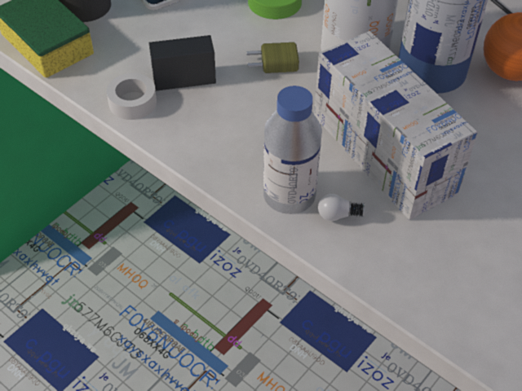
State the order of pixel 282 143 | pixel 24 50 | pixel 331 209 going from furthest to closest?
1. pixel 24 50
2. pixel 331 209
3. pixel 282 143

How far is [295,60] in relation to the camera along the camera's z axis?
87.6cm

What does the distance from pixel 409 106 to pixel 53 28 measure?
39.2 cm

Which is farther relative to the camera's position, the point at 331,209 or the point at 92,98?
the point at 92,98

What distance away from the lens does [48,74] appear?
877mm

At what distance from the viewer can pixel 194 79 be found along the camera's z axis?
2.845 feet

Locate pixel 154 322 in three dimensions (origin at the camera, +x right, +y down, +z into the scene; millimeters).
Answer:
(-221, 263, 1705)

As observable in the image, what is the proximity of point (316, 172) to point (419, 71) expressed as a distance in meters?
0.193

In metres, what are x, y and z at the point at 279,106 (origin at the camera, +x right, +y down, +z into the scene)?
(0.015, -0.074, 0.684)

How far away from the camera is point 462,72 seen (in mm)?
859

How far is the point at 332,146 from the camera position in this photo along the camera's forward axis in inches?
32.44

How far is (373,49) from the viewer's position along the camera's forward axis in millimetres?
783

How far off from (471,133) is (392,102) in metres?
0.075

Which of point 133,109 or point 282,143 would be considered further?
point 133,109

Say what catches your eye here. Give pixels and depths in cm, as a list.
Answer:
- bulb [338,208]: 74.8 cm
- box [392,124]: 72.2 cm

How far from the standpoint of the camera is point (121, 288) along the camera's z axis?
1.754 meters

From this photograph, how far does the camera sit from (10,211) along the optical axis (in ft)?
5.663

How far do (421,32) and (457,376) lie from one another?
0.343 meters
